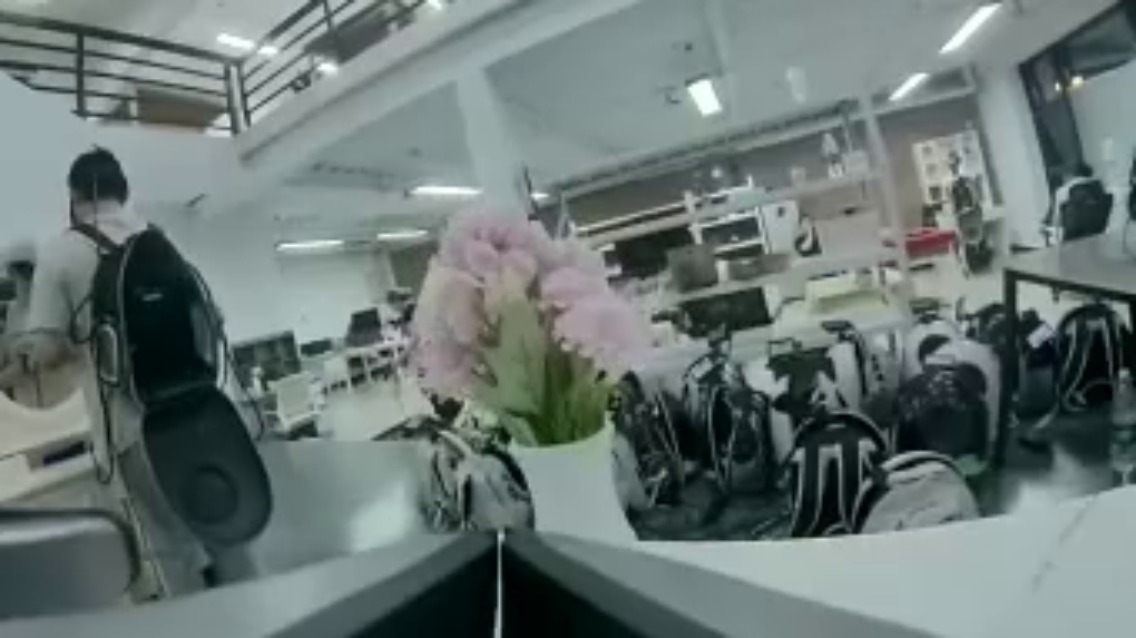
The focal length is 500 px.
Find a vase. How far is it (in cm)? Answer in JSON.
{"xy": [579, 492], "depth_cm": 26.5}
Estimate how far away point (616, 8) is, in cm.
255.5
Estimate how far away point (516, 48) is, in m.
2.866
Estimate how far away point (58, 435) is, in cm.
133.4
